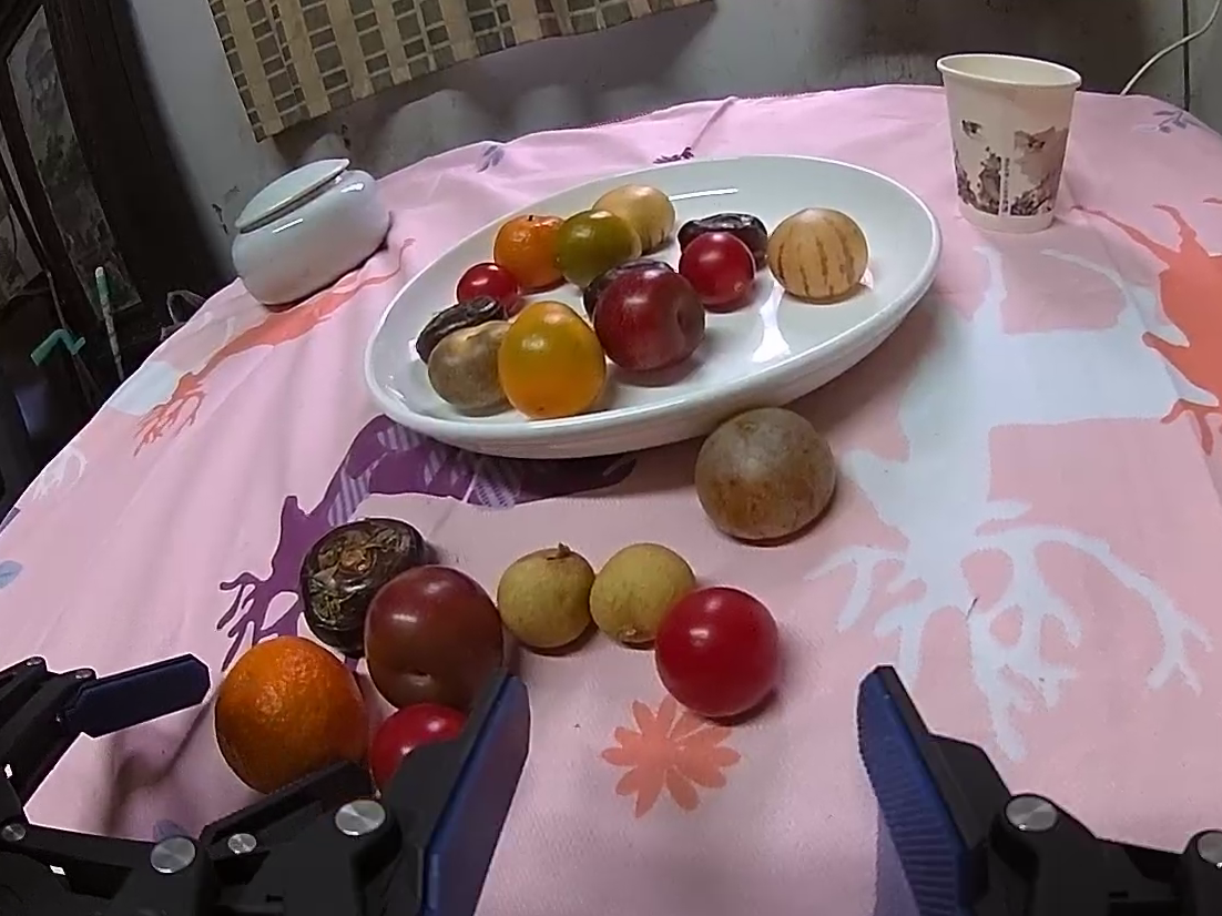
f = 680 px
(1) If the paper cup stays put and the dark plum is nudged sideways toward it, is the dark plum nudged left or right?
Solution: Right.
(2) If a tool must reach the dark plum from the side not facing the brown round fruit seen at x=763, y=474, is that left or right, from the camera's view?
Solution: Left.
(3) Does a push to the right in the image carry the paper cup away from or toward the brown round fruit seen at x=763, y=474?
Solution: Away from.
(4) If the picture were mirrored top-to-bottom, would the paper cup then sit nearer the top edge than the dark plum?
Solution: No.
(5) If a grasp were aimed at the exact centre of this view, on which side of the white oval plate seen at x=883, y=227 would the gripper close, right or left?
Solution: Left.
